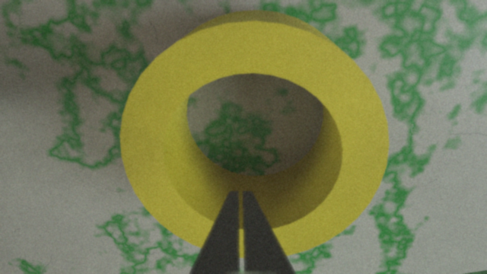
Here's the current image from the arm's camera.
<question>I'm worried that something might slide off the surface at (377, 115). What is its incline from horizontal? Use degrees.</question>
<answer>About 0 degrees</answer>
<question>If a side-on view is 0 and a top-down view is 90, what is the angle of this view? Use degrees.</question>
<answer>About 64 degrees</answer>
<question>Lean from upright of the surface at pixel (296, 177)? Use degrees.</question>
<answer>About 0 degrees</answer>
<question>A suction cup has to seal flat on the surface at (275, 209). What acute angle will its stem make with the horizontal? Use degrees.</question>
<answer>About 0 degrees</answer>
